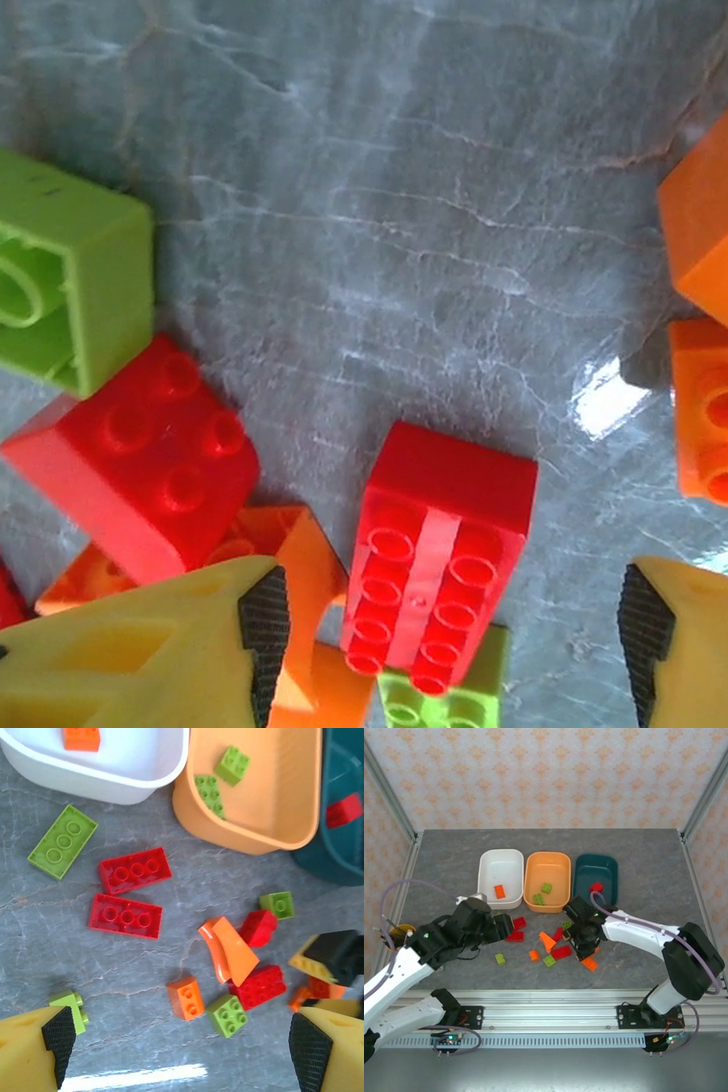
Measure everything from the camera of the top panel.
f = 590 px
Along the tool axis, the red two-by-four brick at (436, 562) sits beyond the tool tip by 1.8 cm.
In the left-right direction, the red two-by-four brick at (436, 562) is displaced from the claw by 0.3 cm left.
